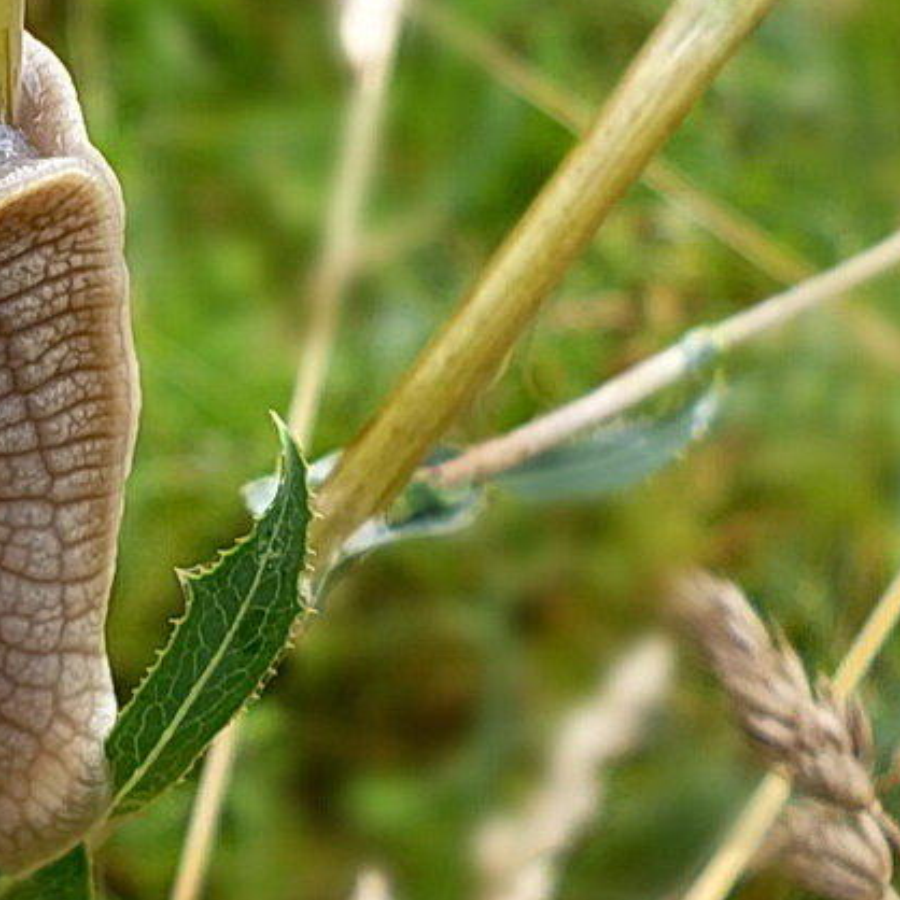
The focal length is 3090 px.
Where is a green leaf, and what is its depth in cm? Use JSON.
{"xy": [216, 644], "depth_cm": 20.7}
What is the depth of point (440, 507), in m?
0.23
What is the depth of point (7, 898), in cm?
22.6
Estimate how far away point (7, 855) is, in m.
0.23
